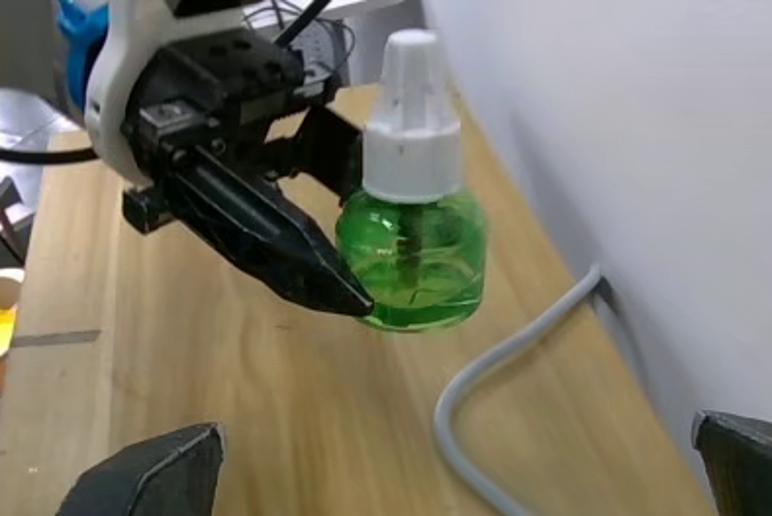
What distance is the capless green bottle from the camera at, in inches? Round it.
8 inches
Let's figure out how wide the cap is. Report lengths in inches. Round it.
1 inch
Estimate depth: the cap. Report lengths in inches. Round it.
8 inches
